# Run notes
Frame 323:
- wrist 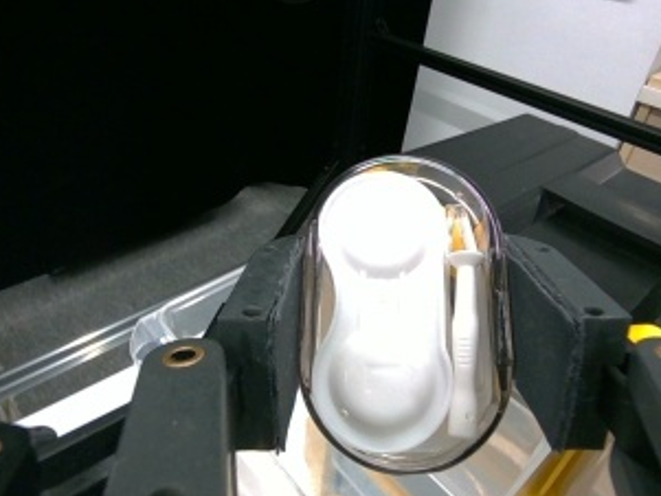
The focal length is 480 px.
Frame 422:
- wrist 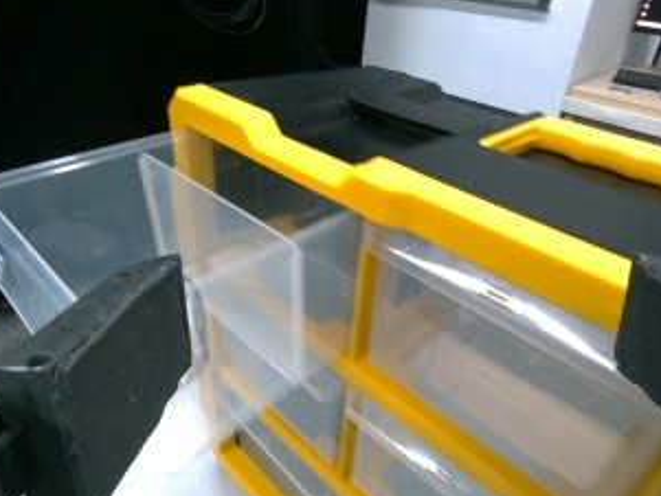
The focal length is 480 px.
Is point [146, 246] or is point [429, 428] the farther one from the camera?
Point [146, 246].
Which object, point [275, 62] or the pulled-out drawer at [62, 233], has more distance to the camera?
Point [275, 62].
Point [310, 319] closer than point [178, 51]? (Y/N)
Y.
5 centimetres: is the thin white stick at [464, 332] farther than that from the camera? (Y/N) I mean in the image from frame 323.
Y.
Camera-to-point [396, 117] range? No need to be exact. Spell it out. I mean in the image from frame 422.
Twenty-two centimetres.
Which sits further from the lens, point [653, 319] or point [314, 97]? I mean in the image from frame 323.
Point [314, 97].
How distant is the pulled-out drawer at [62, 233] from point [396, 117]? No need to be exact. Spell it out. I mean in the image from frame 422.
Sixteen centimetres.
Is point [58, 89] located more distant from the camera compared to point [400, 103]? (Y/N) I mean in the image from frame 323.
N.
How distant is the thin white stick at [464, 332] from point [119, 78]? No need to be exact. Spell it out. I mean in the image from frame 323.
One hundred twenty-five centimetres.
